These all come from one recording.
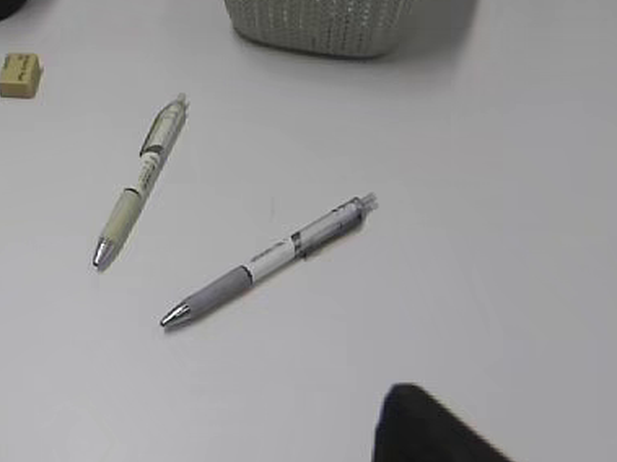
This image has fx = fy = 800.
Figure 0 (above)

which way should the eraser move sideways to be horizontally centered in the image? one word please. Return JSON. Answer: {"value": "right"}
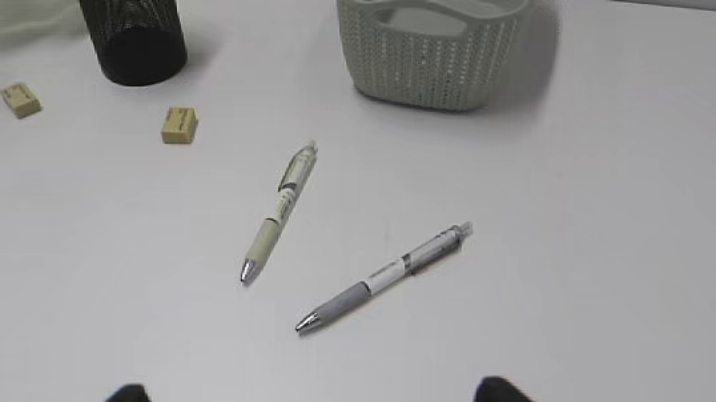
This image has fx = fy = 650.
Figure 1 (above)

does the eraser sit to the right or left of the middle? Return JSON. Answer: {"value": "left"}
